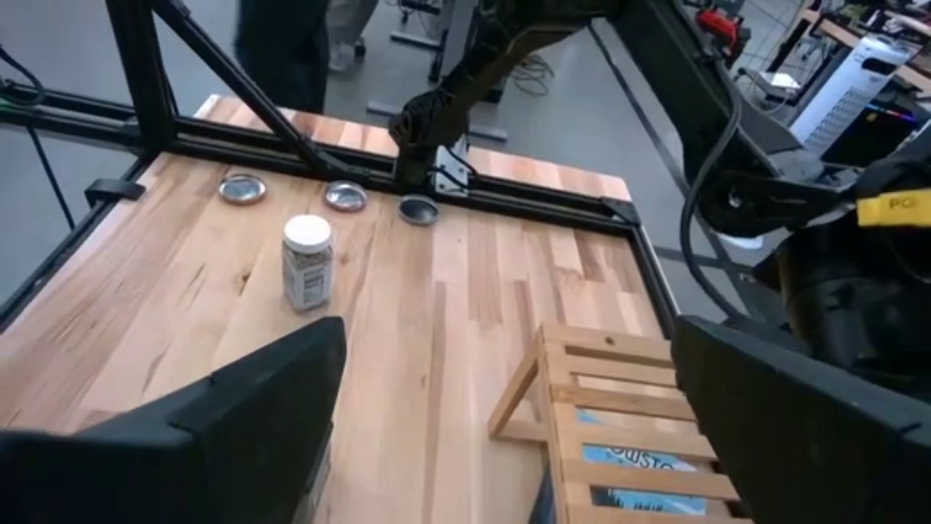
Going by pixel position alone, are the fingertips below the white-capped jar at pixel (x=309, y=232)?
Yes
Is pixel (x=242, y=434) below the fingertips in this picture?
Yes
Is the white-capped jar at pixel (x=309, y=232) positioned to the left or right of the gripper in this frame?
Left
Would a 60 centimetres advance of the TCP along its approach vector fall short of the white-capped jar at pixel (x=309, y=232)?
No
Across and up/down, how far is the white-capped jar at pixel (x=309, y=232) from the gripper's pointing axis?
16.5 centimetres left, 8.6 centimetres down
